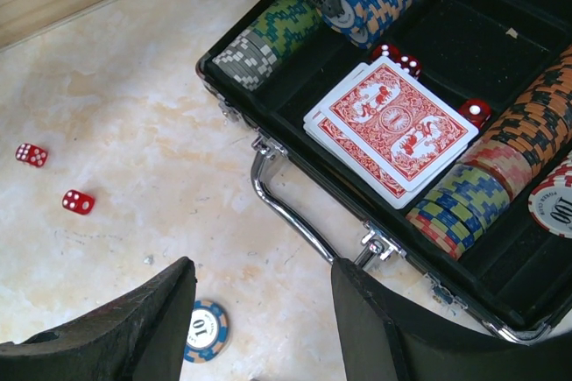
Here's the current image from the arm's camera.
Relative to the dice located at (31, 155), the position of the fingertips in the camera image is lower.
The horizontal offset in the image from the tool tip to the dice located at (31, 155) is 21.8 cm left.
